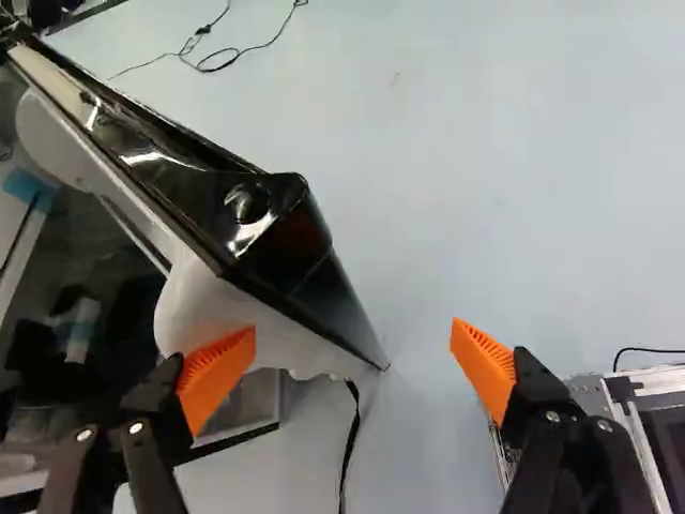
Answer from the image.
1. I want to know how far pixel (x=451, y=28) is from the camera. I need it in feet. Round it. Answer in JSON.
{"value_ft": 5}
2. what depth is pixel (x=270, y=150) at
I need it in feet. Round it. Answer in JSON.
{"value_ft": 4}
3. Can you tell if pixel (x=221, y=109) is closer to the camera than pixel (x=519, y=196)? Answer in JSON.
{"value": false}
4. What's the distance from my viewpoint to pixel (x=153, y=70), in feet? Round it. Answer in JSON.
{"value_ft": 6}
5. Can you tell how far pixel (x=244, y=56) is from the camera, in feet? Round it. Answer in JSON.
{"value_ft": 6}
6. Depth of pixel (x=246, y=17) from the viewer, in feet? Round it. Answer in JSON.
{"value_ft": 7}
